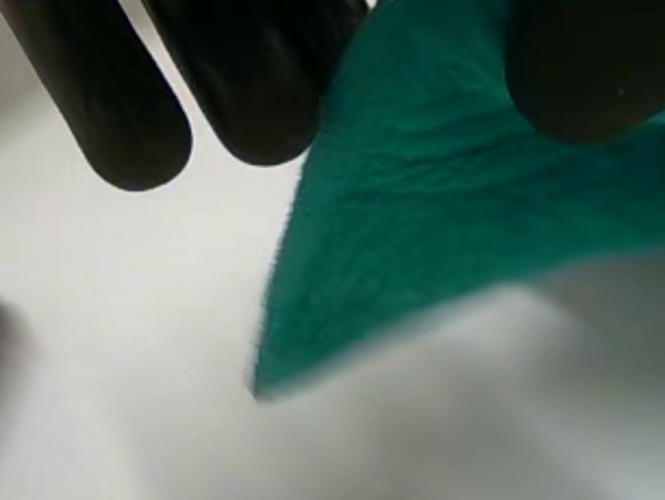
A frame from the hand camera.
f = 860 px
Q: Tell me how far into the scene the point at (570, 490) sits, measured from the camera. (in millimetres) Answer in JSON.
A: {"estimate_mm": 206}
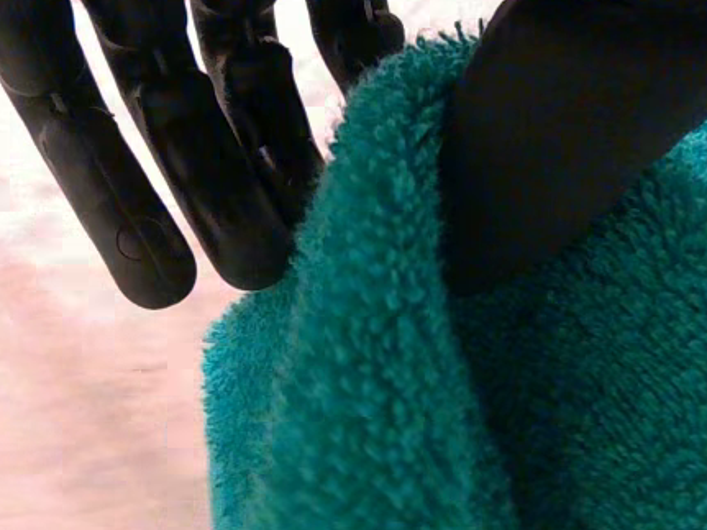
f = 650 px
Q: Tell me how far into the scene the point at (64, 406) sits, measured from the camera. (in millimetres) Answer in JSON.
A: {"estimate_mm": 533}
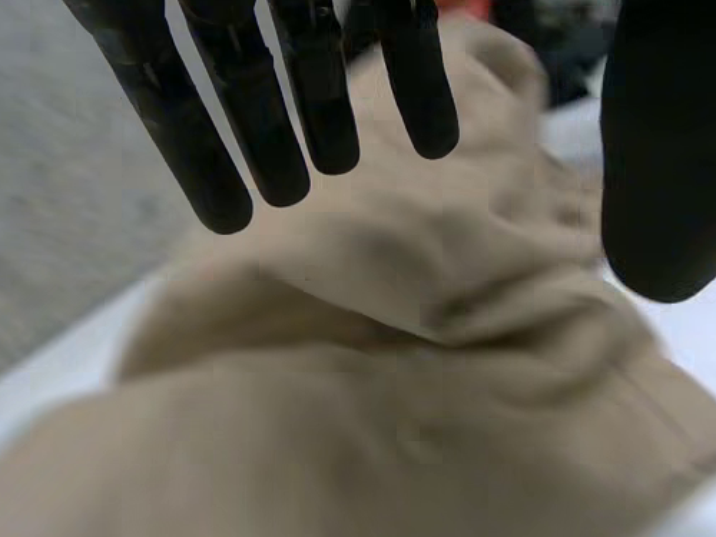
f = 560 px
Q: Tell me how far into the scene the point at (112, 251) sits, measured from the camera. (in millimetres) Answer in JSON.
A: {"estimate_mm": 710}
